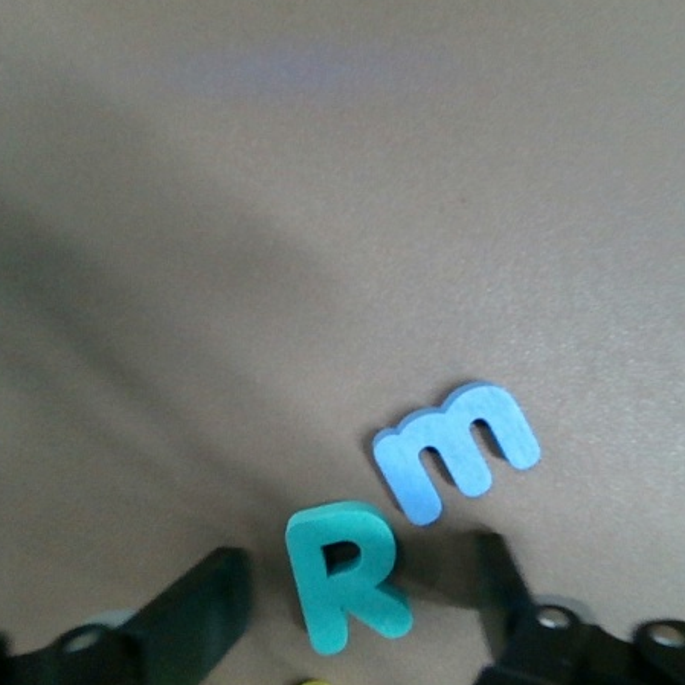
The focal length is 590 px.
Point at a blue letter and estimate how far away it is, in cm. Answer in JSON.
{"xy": [443, 429], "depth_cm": 14.6}
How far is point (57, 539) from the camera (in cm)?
14.5
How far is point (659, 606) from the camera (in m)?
0.157
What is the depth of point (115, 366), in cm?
14.4
